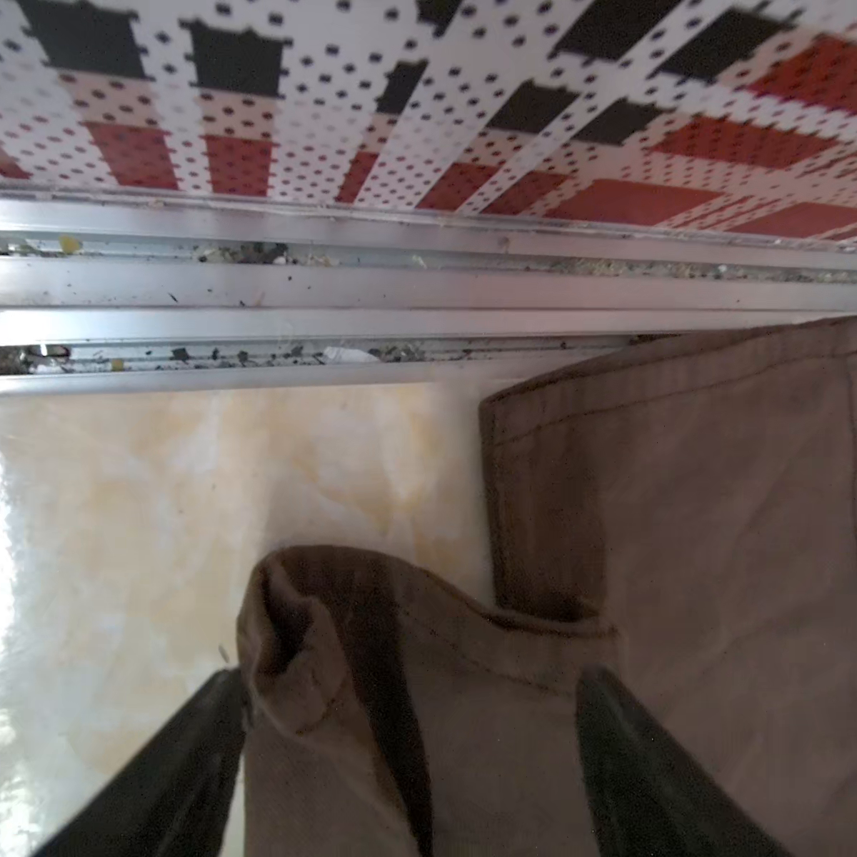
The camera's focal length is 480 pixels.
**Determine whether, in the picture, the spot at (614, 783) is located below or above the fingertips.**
below

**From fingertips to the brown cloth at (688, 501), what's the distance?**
roughly 15.7 cm

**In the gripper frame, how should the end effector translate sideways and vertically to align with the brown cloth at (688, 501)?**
right 11.6 cm / down 2.9 cm

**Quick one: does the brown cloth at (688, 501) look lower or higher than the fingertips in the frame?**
higher

